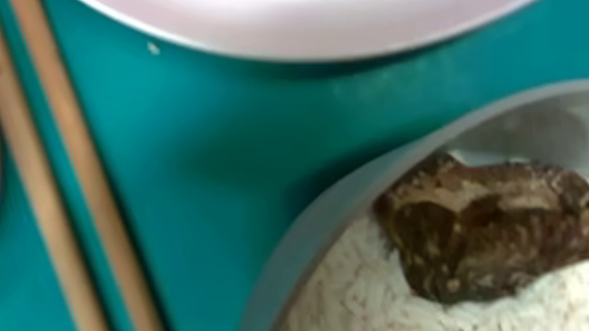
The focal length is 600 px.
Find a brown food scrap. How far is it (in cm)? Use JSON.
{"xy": [496, 223], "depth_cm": 10.8}
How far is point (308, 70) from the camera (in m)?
0.149
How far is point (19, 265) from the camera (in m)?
0.163
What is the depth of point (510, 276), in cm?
11.3
